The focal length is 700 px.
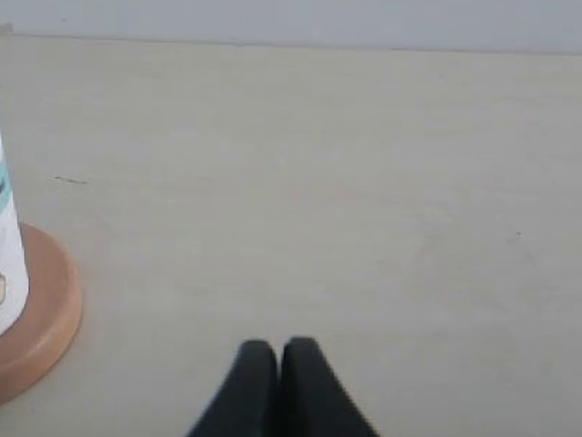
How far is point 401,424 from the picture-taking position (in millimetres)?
318

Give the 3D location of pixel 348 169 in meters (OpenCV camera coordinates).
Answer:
(0.041, -0.035, 0.492)

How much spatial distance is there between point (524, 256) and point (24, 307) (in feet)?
0.917

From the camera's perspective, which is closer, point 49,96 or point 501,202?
point 501,202

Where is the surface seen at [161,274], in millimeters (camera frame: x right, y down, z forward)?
(-72, 31, 391)

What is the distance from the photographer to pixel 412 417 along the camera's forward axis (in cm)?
32.1

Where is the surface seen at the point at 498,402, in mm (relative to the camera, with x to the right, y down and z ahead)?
(96, 85, 331)

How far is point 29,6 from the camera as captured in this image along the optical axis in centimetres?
63.7

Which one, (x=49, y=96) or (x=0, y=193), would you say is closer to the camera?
(x=0, y=193)

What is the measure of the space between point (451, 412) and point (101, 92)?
1.260 feet

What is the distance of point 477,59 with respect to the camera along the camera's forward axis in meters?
0.661

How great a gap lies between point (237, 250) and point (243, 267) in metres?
0.015

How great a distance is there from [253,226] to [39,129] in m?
0.196

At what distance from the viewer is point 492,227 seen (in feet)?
1.452

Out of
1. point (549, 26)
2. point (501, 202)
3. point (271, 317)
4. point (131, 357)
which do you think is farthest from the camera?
point (549, 26)

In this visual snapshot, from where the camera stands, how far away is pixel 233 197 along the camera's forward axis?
0.456 metres

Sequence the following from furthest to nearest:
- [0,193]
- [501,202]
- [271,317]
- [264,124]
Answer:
[264,124] → [501,202] → [271,317] → [0,193]

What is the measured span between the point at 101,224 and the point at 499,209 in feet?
0.831

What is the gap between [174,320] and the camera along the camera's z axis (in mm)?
363

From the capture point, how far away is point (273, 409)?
0.094m

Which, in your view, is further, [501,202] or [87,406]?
[501,202]

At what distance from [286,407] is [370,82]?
0.537 meters

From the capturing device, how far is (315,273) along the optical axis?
1.307 feet
